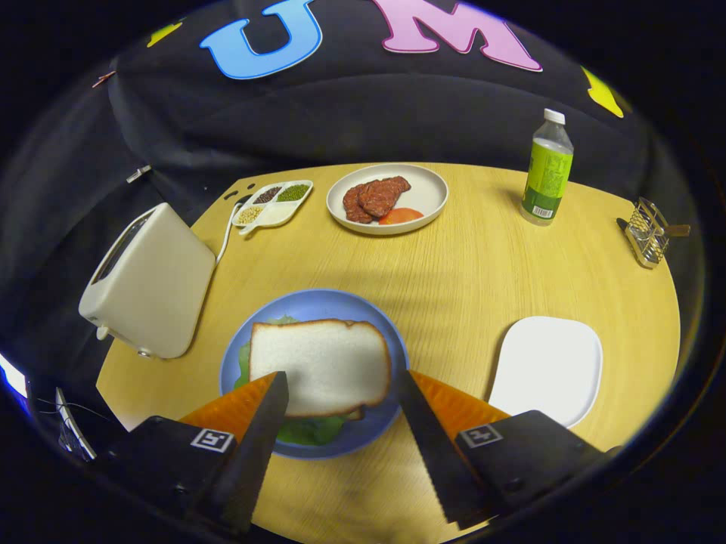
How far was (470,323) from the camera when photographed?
24.2 centimetres

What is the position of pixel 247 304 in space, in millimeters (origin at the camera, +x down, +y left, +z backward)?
(53, 163, -322)

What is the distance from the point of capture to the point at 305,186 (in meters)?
0.491

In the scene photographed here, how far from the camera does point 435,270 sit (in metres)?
0.299

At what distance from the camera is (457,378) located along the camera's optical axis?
206 mm

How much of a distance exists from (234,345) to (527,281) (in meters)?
0.358

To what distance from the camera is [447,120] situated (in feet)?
1.392

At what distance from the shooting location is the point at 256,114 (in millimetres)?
482

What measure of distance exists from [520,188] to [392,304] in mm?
369

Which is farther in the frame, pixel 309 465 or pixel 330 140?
pixel 330 140

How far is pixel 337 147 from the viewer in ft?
1.817

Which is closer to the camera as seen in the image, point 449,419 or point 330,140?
point 449,419

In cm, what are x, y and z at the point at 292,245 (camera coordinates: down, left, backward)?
(-5.1, 11.4, -38.9)

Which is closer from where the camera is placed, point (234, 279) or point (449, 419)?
point (449, 419)

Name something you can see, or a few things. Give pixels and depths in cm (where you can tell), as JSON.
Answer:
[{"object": "leafy greens", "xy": [308, 431], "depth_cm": 18.1}, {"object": "blue plate", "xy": [321, 303], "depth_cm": 27.3}, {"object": "round plate", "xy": [429, 193], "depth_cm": 40.7}, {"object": "cream toaster", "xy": [149, 279], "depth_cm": 22.7}, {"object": "green-labelled bottle", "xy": [547, 170]}, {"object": "tomato slice", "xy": [400, 215], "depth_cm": 36.7}]

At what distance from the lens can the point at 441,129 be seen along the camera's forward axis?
44.9 cm

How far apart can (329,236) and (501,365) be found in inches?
12.25

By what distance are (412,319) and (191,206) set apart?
0.981 m
